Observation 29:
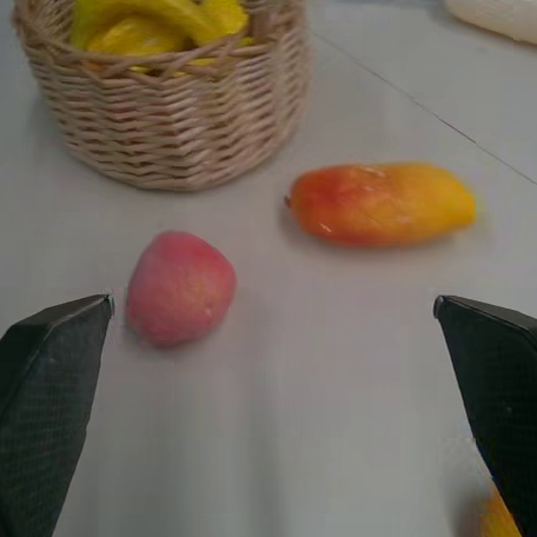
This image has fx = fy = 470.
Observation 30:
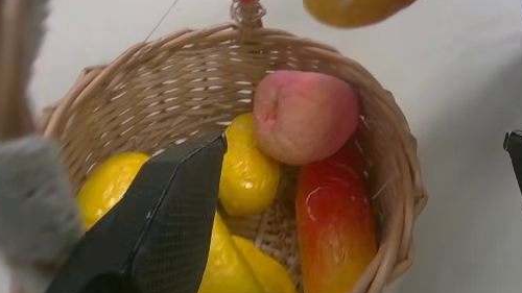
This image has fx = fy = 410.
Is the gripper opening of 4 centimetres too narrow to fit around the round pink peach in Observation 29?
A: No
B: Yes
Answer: B: Yes
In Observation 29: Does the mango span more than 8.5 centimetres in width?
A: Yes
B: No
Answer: B: No
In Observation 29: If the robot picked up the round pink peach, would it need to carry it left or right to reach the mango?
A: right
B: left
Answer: A: right
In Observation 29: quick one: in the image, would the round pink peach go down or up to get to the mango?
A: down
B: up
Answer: B: up
